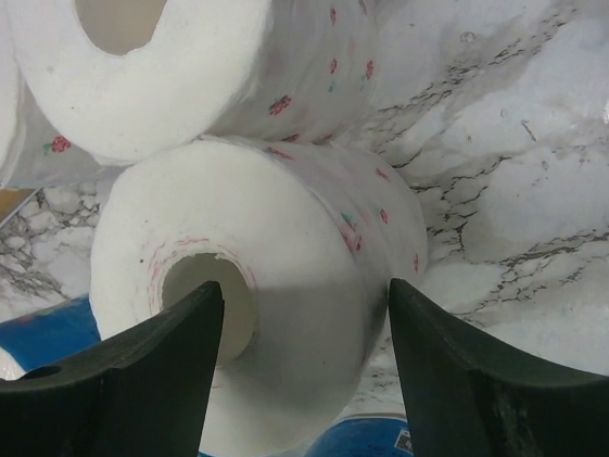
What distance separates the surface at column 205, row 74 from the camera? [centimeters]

about 12.8 cm

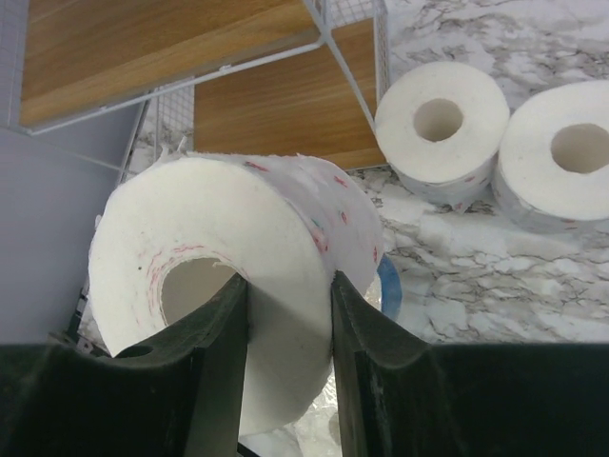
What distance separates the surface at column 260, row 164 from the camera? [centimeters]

about 13.4 cm

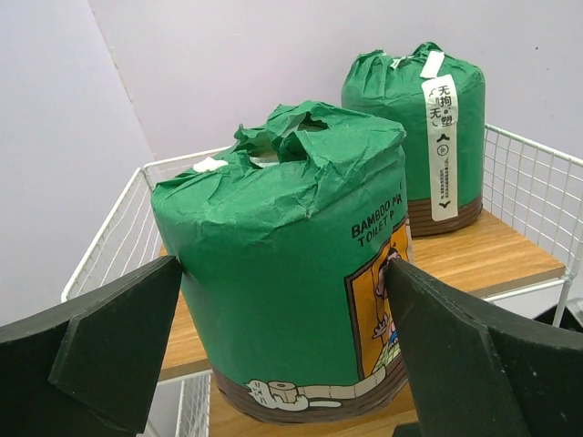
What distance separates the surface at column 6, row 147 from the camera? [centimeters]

about 36.2 cm

